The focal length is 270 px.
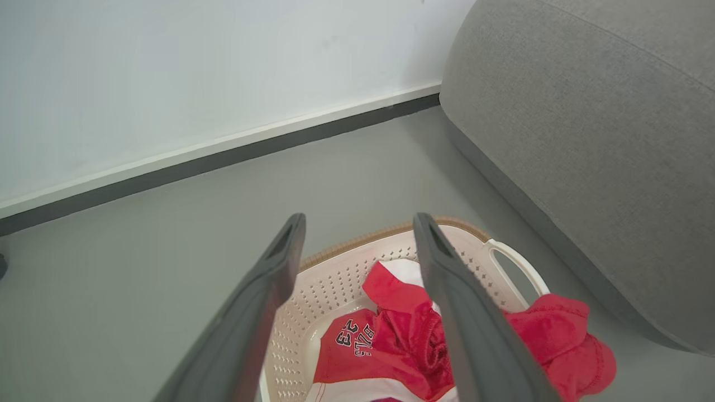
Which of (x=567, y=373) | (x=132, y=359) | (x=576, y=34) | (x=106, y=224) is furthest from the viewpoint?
(x=106, y=224)

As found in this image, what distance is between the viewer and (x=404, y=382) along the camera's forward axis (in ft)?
1.041

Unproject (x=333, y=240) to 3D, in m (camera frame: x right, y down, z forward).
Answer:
(-0.046, 0.051, 0.488)

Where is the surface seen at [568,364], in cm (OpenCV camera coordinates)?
(19.4, 14.2, 24.2)

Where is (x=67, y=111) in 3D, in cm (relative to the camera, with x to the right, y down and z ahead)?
(-44.5, -15.3, 38.1)

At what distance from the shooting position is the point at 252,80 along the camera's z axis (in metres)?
0.471

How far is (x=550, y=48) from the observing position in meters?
0.325

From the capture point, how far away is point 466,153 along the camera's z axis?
524mm

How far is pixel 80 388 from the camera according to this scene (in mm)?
343

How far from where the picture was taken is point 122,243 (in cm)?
46.6

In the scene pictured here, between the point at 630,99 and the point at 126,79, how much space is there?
655 mm

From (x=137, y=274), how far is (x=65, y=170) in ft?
0.738

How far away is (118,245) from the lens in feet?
1.519

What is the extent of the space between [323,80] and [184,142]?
11.48 inches

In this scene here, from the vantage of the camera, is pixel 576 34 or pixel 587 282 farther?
pixel 587 282

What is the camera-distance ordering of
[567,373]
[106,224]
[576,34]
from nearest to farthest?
[567,373] → [576,34] → [106,224]

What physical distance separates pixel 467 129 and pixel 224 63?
0.429 m

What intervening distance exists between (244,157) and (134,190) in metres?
0.220

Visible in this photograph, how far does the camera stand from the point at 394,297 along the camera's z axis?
35.0cm

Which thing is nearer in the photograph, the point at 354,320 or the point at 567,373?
the point at 567,373

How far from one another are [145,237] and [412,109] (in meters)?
0.631

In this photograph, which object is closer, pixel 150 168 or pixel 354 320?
pixel 354 320

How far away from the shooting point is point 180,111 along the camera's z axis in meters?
0.457
